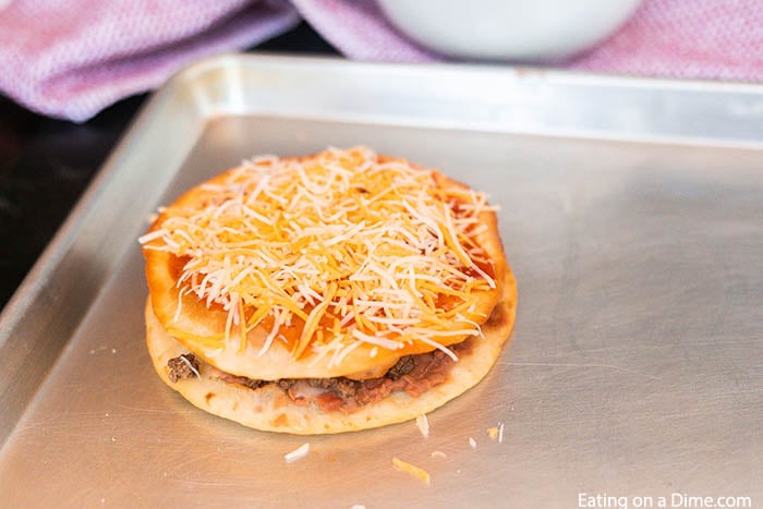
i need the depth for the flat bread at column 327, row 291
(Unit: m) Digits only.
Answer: 0.480
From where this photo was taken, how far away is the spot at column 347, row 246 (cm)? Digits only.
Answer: 49.8
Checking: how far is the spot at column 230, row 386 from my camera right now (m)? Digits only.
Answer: 0.497
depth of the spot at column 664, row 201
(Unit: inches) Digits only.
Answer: 23.3
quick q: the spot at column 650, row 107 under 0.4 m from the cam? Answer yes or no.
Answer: No
